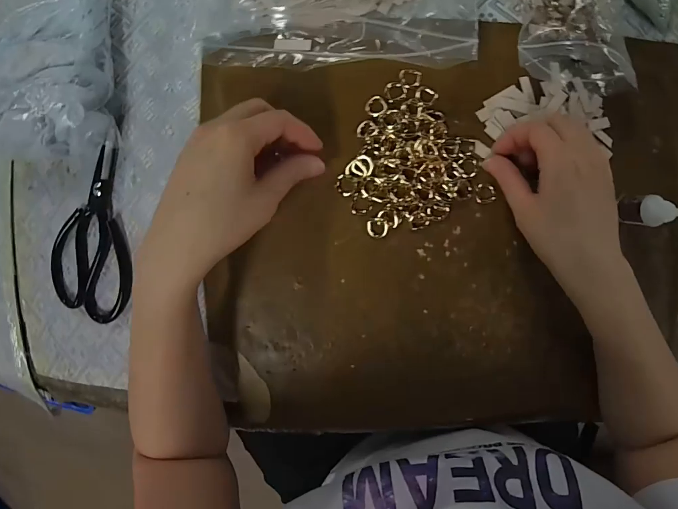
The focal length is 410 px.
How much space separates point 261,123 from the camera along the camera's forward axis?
0.245m

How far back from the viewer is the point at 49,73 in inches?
10.48

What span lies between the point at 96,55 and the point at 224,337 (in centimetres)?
28.1

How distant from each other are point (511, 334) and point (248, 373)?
223 millimetres

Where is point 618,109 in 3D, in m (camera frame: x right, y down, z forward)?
(0.241, -0.123, 0.281)

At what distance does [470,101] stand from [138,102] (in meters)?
0.294

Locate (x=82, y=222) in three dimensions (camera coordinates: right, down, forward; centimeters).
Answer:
(-24.9, -2.5, 34.2)

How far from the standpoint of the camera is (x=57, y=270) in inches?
13.88

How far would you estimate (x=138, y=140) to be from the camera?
1.097ft

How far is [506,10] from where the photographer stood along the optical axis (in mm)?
289

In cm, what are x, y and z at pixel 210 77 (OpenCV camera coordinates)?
(-11.3, -14.7, 31.6)

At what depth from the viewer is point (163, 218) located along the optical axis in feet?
0.771

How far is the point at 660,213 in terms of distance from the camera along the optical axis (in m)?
0.236

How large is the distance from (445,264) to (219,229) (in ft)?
0.563

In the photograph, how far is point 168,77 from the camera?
324 mm

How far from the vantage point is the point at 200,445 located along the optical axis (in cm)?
30.3

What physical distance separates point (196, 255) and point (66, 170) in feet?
0.771

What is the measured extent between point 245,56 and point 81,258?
24.7cm
